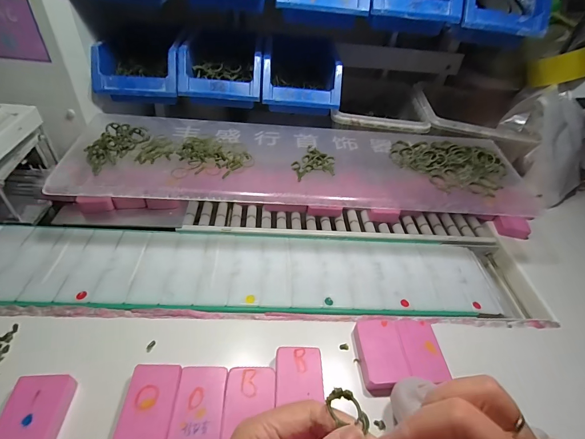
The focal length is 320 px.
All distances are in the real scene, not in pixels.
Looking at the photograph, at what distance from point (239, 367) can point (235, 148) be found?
10.66 inches

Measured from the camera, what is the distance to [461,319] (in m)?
0.401

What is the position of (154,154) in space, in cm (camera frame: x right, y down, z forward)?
(-17.8, -8.4, 41.3)

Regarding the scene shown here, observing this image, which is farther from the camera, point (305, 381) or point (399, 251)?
point (399, 251)

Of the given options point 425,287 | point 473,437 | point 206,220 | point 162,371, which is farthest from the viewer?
point 206,220

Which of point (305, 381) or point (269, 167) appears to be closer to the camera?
point (305, 381)

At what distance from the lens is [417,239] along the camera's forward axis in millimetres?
495

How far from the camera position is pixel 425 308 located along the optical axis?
0.399m

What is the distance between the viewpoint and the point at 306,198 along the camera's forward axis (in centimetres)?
39.1

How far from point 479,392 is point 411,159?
0.346 m

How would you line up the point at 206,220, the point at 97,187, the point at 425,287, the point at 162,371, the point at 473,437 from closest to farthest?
the point at 473,437 < the point at 162,371 < the point at 97,187 < the point at 425,287 < the point at 206,220

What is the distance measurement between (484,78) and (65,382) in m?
0.801

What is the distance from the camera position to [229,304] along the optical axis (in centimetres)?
37.7

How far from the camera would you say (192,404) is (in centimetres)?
28.7

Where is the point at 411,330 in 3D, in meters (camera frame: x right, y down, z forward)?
(0.133, 0.124, 0.359)

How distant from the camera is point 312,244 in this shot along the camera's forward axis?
0.457 m

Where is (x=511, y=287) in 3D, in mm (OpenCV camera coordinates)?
(321, 99, 470)

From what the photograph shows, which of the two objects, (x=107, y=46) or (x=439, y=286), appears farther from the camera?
(x=107, y=46)

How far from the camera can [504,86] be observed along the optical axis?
2.014ft

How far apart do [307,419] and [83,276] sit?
1.061ft

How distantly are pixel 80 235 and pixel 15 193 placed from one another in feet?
0.535

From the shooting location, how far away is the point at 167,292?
37.7 cm

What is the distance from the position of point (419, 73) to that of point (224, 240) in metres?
0.524
